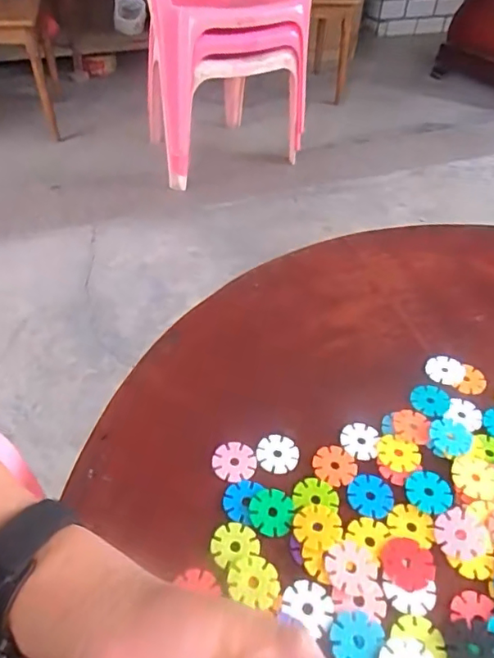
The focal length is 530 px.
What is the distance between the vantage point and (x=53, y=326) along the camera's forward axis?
1212mm

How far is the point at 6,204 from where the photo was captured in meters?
1.576

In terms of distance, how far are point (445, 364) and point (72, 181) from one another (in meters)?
1.507

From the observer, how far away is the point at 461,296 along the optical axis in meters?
0.558

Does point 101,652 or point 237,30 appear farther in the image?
point 237,30

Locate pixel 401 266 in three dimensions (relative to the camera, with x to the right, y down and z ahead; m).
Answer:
(0.168, -0.070, 0.580)

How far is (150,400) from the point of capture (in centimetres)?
43.4

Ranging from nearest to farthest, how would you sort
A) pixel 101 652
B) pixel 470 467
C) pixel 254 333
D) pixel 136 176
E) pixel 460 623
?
pixel 101 652 → pixel 460 623 → pixel 470 467 → pixel 254 333 → pixel 136 176

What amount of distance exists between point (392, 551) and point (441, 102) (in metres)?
2.147

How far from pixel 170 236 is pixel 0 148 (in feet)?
2.507

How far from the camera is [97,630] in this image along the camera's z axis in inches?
9.74

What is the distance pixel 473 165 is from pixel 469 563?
1.649 m

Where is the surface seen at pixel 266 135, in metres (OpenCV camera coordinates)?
(0.072, -0.725, 1.927)

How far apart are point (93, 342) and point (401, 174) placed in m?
1.138

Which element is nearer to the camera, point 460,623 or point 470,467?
point 460,623

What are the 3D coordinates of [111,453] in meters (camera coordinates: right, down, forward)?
(-0.102, 0.092, 0.399)

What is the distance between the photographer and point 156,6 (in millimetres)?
1369

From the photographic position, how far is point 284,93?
197.5cm

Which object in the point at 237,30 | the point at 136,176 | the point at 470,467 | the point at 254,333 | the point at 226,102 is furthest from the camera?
the point at 226,102

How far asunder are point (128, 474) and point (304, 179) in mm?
1516

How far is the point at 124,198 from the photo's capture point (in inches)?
63.79

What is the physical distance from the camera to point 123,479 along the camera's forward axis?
0.386 m
